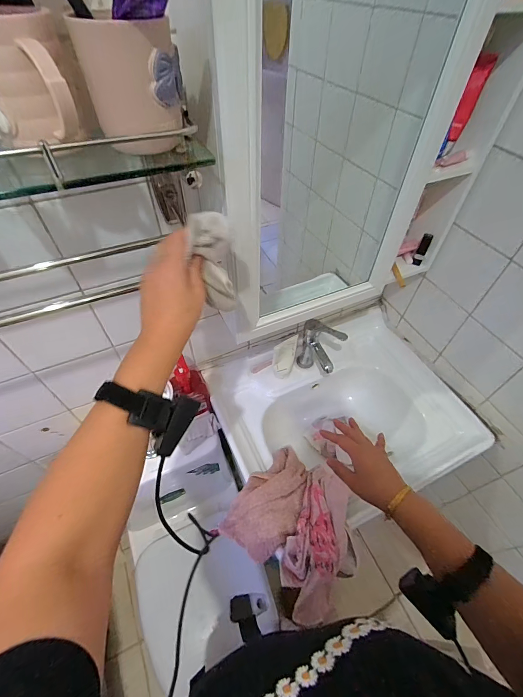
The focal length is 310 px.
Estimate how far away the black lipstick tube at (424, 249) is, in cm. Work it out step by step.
Edge pixels: (429, 233), (414, 265)
Actual size ≈ 8.4 cm
Apparent size = sqrt((429 - 414)^2 + (265 - 233)^2) = 35 px
Depth = focal length * actual size / apparent size = 310 * 8.4 / 35 = 74.4 cm
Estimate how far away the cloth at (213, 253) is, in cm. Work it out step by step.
Edge pixels: (210, 211), (219, 311)
Actual size ≈ 12.1 cm
Apparent size = sqrt((219 - 210)^2 + (311 - 211)^2) = 100 px
Depth = focal length * actual size / apparent size = 310 * 12.1 / 100 = 37.5 cm
